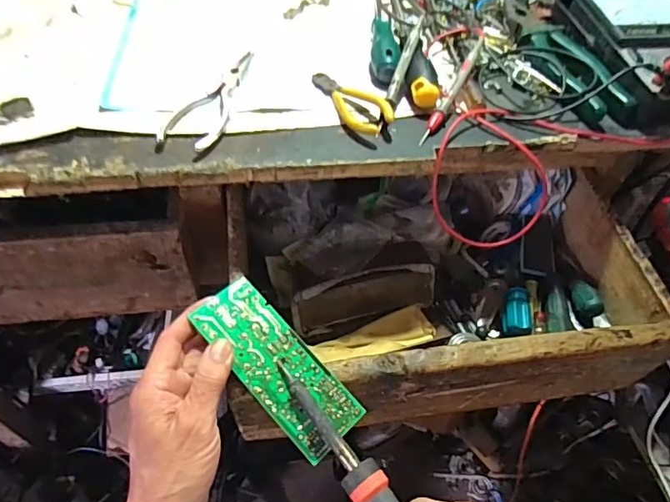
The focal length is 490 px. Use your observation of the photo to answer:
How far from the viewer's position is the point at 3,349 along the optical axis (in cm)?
90.4

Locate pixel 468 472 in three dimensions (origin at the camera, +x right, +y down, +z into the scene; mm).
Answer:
(275, 456, 1023)

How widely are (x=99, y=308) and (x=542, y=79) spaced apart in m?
0.51

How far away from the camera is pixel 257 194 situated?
556 mm

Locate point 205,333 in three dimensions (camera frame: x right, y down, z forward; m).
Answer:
(-0.096, 0.061, 0.367)

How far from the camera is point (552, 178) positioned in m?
0.56

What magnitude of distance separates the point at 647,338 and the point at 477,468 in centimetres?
70.3

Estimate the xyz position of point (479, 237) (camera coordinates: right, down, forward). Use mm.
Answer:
(176, -17, 604)

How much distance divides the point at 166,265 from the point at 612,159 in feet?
1.55

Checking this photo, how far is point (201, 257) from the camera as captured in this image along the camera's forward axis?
562 millimetres

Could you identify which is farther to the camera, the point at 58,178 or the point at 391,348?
the point at 391,348

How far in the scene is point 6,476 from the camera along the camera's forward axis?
3.122 ft

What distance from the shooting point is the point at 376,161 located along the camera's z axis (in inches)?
16.41

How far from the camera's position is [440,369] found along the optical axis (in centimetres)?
39.8

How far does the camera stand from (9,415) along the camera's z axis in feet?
2.94

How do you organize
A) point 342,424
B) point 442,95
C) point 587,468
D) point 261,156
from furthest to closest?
point 587,468 → point 442,95 → point 261,156 → point 342,424

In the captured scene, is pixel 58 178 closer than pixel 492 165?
Yes

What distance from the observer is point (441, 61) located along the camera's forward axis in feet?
1.67

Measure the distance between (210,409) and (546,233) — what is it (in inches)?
16.83

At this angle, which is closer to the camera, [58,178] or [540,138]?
[58,178]

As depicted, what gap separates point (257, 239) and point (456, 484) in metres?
0.77

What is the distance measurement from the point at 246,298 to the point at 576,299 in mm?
345

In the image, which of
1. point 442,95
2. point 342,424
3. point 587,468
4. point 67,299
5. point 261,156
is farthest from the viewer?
point 587,468
